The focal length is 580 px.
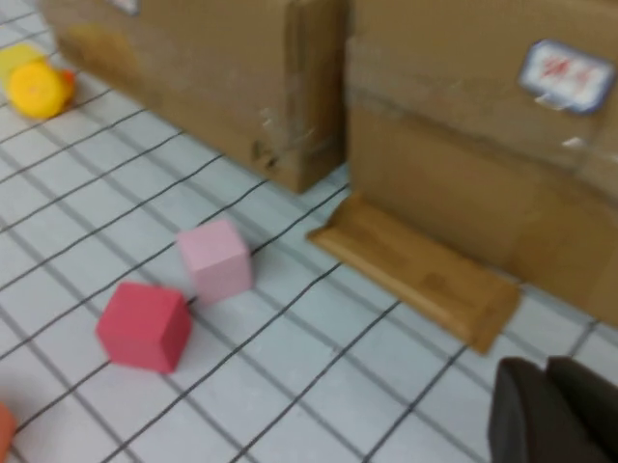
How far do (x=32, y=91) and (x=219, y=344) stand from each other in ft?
0.953

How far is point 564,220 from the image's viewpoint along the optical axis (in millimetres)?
328

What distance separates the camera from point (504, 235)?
36.7 centimetres

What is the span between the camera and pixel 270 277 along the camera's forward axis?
382 mm

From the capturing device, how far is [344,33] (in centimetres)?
37.1

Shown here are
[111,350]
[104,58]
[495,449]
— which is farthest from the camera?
[104,58]

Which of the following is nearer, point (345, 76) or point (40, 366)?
point (40, 366)

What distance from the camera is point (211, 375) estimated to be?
33.0 cm

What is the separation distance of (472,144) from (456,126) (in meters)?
0.014

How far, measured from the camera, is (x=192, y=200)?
1.424ft

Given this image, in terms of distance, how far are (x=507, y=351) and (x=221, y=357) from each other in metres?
0.168

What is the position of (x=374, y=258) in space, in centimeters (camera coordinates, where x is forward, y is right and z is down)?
(37.6, 4.4, 0.9)

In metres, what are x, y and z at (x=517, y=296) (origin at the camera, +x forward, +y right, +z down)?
(0.370, 0.132, 0.033)

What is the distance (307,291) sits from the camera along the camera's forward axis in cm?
37.4

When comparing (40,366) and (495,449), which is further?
(40,366)

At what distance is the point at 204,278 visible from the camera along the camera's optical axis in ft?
1.138

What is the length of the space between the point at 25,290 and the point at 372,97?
248 millimetres

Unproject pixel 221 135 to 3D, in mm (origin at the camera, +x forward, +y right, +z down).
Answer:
(458, -66, -85)

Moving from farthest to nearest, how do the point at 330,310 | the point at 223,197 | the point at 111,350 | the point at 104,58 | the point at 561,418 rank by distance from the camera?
the point at 104,58
the point at 223,197
the point at 330,310
the point at 111,350
the point at 561,418

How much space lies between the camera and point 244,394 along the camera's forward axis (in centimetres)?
32.3

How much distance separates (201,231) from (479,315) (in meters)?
0.175

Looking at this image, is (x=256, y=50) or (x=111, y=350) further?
(x=256, y=50)
